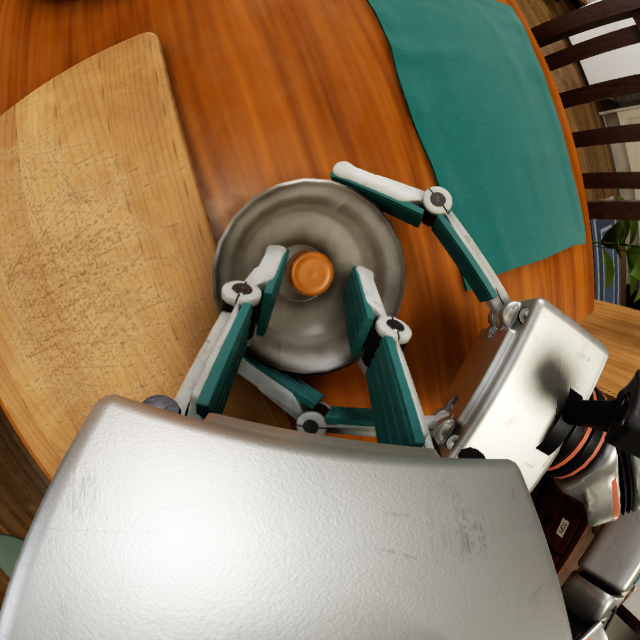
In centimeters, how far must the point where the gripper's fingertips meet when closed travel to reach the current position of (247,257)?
5.5

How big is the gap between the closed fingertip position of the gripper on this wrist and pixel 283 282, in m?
0.054

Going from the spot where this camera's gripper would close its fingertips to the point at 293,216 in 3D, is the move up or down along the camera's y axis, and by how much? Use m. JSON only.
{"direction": "up", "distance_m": 0.050}

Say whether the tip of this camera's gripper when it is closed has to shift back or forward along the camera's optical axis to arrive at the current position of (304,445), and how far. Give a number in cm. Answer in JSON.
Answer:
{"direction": "back", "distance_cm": 11.9}

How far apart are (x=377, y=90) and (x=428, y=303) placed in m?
0.194

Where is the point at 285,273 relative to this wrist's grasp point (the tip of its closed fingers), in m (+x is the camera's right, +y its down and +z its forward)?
(-0.022, -0.015, 0.046)

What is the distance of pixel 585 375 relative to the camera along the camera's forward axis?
11.5cm

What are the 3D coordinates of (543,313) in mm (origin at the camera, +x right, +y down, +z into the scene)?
(108, -3, 122)

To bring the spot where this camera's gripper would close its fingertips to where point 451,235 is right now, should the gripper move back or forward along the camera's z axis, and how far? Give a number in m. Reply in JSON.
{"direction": "back", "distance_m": 0.022}

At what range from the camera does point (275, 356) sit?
18.4 centimetres

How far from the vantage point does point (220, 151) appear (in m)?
0.194

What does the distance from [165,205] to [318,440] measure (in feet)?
0.599

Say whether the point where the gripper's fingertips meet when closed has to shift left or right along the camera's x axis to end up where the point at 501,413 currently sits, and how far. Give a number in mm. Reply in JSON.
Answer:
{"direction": "right", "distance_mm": 89}

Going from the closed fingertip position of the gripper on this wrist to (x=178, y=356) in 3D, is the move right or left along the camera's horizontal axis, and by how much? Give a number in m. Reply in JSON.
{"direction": "left", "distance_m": 0.097}

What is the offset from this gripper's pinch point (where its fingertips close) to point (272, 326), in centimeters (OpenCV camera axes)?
(-3.0, 2.2, 3.5)

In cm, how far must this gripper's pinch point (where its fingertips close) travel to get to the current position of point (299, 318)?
5.2

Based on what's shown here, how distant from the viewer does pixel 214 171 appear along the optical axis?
0.197m

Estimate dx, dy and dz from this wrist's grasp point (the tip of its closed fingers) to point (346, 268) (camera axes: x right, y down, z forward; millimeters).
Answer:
(21, -19, 47)

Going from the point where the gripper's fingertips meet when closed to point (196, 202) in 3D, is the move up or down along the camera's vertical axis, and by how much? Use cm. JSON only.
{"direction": "up", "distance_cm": 5.9}

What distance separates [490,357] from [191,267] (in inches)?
7.31
